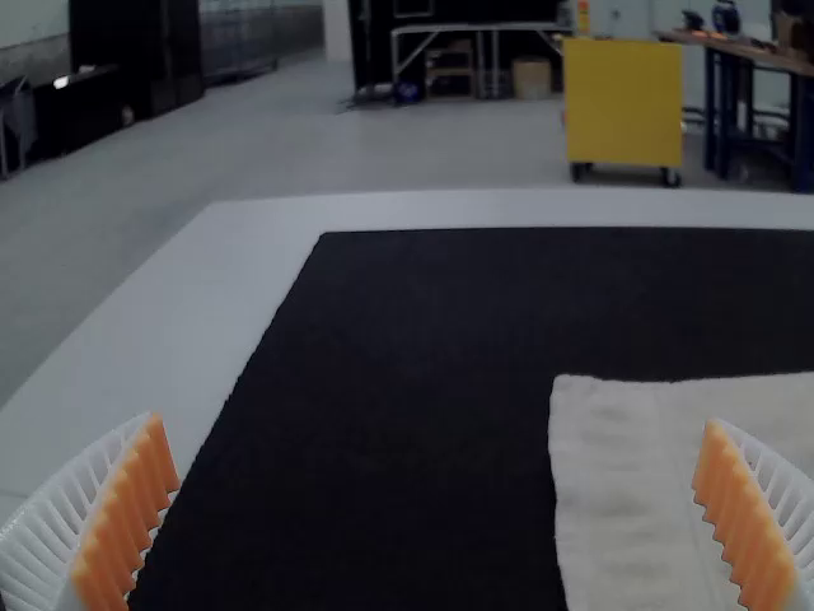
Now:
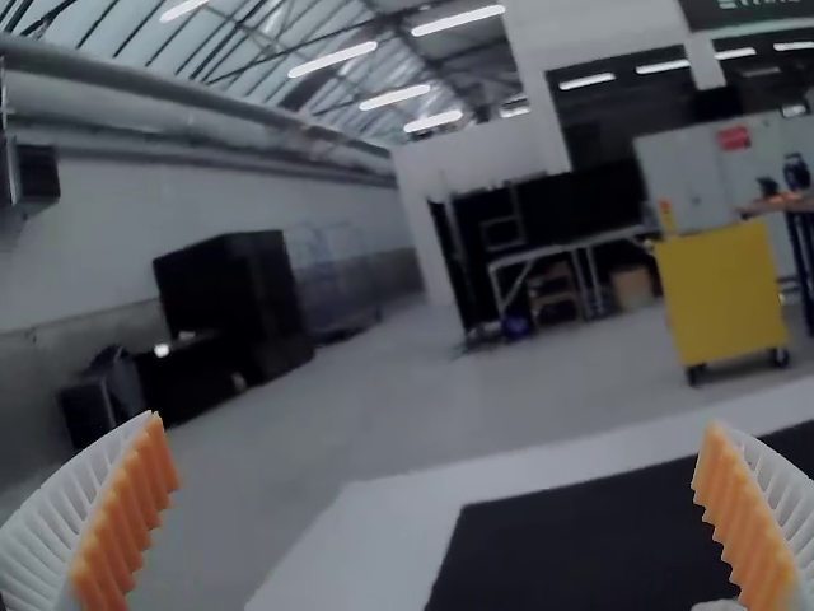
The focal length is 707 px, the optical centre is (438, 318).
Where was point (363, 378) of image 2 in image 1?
[248, 121]
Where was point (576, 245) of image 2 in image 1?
[484, 26]
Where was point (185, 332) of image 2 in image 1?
[85, 66]
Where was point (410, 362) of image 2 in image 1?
[296, 110]
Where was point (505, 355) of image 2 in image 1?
[391, 117]
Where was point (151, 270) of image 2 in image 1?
[66, 7]
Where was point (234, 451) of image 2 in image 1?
[112, 182]
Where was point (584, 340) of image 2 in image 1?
[473, 116]
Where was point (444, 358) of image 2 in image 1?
[330, 110]
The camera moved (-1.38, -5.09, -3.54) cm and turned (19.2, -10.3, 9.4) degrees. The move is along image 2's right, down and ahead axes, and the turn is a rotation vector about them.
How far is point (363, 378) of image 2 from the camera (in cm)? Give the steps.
Match in image 1: (248, 121)
Lens distortion: too large to triangulate
Depth by eye ≈ 746.9 cm
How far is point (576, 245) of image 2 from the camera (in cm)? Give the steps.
Match in image 1: (484, 26)
Lens distortion: too large to triangulate
Depth by eye ≈ 764.5 cm
